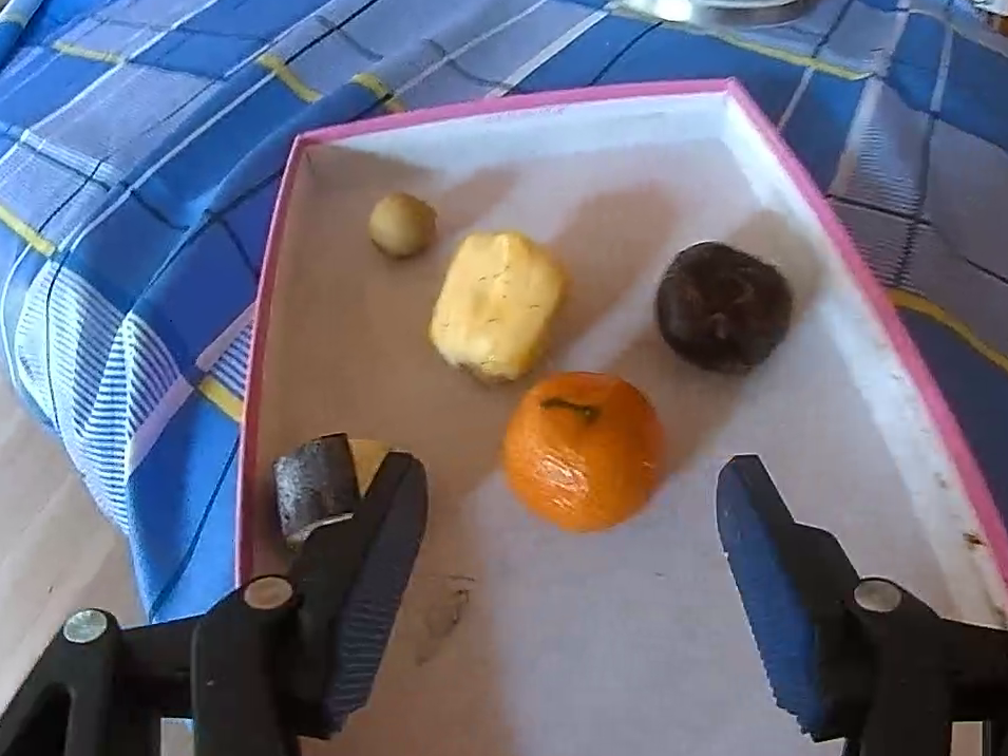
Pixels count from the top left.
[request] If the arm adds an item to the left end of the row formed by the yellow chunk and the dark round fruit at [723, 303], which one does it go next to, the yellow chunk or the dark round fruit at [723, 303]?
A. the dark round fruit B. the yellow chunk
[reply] B
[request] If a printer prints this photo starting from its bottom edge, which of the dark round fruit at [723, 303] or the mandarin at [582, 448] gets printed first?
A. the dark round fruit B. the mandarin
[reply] B
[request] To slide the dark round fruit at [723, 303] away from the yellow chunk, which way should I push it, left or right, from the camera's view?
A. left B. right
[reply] B
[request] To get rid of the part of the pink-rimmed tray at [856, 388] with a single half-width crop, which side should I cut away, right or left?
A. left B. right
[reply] B
